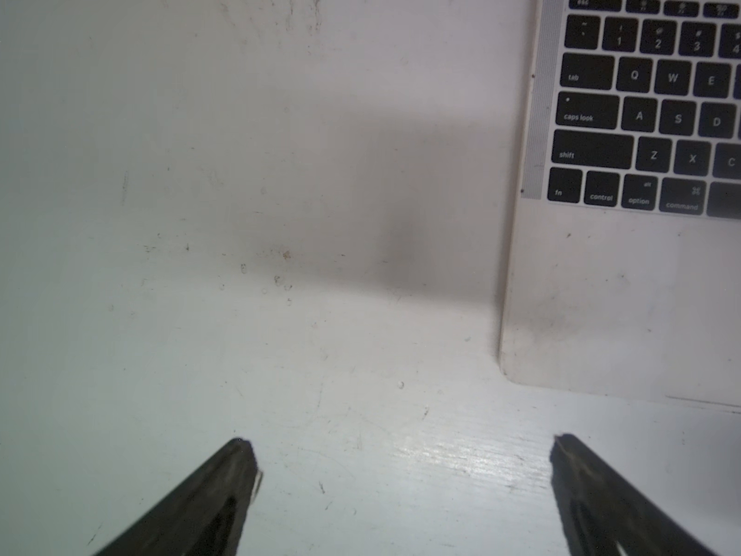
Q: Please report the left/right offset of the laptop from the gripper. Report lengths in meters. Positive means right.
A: 0.143
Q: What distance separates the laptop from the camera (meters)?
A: 0.161
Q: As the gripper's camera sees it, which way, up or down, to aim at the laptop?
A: up
